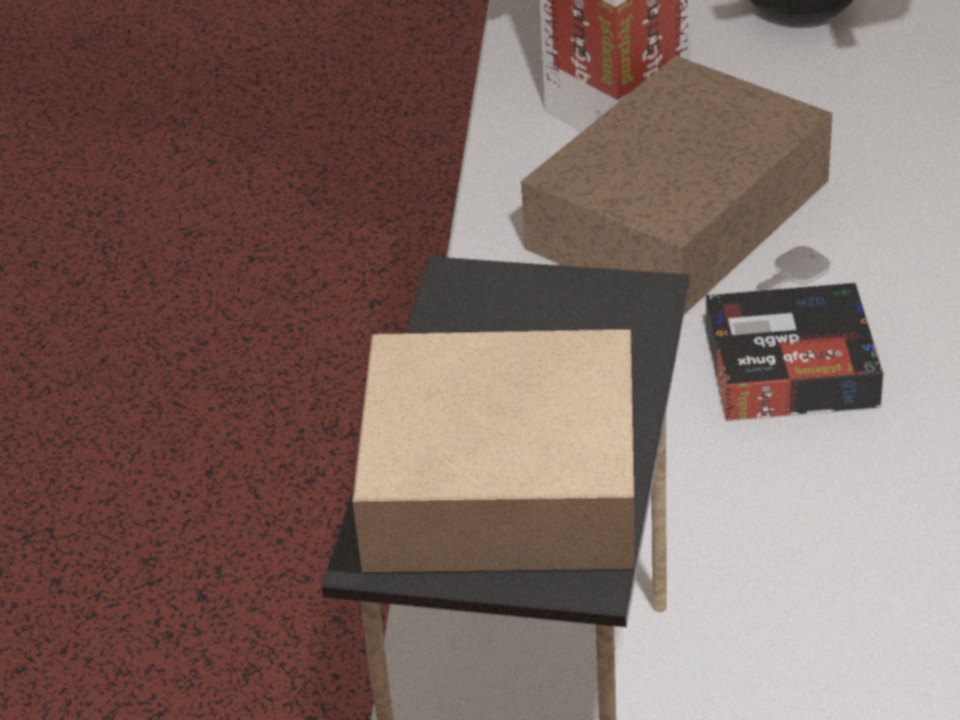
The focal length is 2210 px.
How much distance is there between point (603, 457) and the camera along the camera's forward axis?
0.82 meters

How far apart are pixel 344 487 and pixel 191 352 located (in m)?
0.26

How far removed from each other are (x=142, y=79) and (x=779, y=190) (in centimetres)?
143.4

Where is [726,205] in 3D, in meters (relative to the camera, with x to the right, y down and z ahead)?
(0.138, -0.086, 1.232)

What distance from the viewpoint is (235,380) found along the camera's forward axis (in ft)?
7.08

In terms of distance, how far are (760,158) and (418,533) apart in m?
0.51

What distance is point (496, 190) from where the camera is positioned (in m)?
1.34

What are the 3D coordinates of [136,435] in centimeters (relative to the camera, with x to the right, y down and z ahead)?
(-32.8, 7.2, 210.4)

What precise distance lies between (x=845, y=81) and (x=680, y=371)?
0.30m

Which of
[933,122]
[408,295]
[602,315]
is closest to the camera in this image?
[602,315]

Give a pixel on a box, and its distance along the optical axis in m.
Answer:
[793,351], 1.173 m

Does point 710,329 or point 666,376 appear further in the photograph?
point 710,329

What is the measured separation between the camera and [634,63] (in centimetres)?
133.3

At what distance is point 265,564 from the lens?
1.96 metres

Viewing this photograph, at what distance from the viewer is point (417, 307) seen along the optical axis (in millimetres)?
954

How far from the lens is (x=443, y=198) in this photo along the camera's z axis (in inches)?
93.03

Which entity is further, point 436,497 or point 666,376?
point 666,376

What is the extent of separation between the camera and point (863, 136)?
136.1 cm
